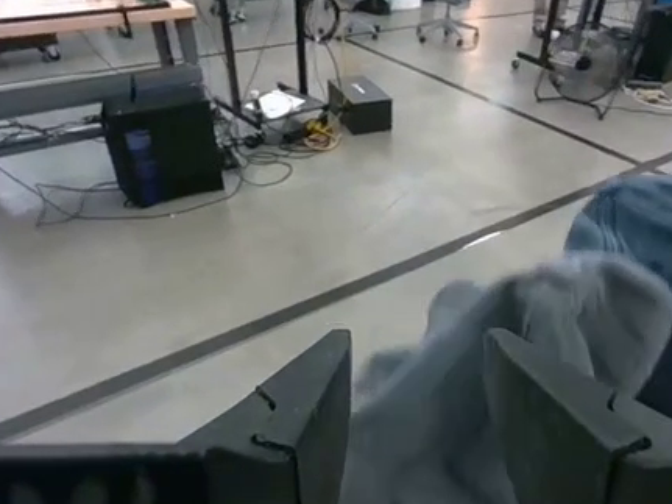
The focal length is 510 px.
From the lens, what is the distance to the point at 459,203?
268.4cm

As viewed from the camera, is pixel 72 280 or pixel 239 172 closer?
pixel 72 280

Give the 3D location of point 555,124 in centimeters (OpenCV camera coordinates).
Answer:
(155.9, -90.5, 347.2)

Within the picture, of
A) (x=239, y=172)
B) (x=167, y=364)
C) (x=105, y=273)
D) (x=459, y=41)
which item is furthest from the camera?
(x=459, y=41)

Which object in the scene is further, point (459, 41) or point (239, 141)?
point (459, 41)

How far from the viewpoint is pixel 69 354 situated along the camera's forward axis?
1.89 m

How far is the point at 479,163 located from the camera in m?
3.06

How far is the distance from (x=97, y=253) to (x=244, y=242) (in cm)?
65.7

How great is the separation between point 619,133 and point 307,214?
2.30m

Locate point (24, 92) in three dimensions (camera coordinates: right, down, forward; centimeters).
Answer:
(-145.3, -74.3, 246.9)

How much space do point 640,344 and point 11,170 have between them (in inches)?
132.31

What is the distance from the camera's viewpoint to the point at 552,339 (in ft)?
0.69

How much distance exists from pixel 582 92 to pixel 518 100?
532mm

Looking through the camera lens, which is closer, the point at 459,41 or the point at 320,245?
the point at 320,245

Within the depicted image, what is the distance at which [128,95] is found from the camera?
8.312 feet

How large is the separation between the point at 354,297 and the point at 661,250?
1.80m

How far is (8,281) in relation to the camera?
7.310 ft

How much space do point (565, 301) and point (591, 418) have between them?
162 millimetres

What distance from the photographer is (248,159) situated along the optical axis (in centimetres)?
313.2

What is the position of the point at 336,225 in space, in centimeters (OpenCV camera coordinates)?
(0.5, -13.1, 254.3)

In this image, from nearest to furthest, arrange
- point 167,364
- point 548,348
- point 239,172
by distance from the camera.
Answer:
point 548,348 → point 167,364 → point 239,172

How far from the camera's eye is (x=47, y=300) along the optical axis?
213.2 cm

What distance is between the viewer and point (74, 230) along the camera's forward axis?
253.3 centimetres
